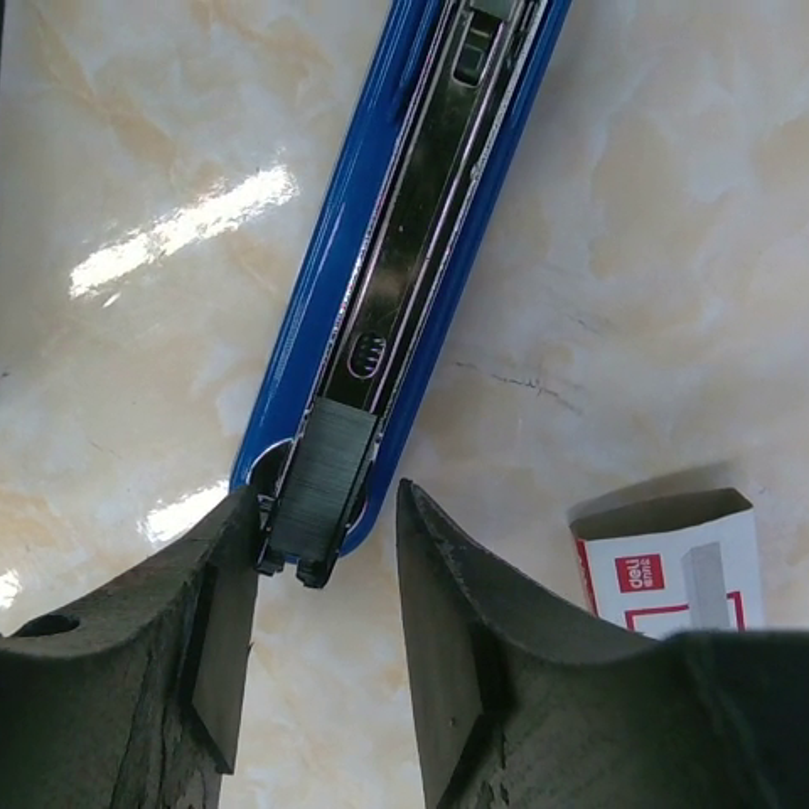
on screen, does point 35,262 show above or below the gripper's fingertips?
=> Above.
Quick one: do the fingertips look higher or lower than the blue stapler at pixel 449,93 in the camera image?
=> Lower.
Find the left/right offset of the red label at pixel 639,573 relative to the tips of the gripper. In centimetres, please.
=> 7 cm to the right.
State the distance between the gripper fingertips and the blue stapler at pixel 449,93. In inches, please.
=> Around 3 in.
